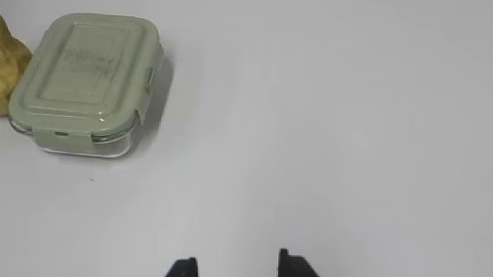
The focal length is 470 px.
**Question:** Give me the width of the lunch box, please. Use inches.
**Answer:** Looks like 4.1 inches.

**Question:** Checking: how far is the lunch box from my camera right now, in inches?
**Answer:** I'd say 15.1 inches.

